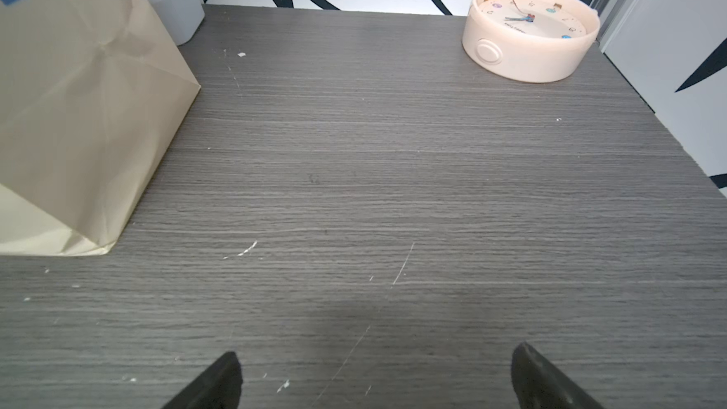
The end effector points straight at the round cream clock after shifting 5.7 inches to the right and 4.1 inches up.
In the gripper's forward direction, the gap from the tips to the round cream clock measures 10.0 inches.
